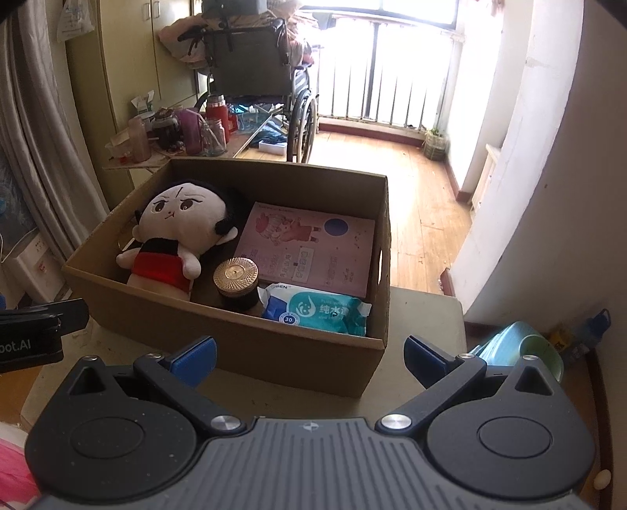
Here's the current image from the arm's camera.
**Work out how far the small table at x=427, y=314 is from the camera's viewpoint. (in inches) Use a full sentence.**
The z-distance from the camera to the small table at x=427, y=314 is 14.6 in.

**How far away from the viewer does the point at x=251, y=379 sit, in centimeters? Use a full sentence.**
The point at x=251, y=379 has a depth from the camera of 30.1 cm.

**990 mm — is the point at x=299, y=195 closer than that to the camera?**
Yes

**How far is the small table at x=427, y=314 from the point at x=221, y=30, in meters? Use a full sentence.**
The direct distance between the small table at x=427, y=314 and the point at x=221, y=30 works out to 1.298 m.

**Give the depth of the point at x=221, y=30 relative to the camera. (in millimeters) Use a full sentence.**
The point at x=221, y=30 is at a depth of 886 mm.

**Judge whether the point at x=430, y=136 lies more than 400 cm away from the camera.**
No

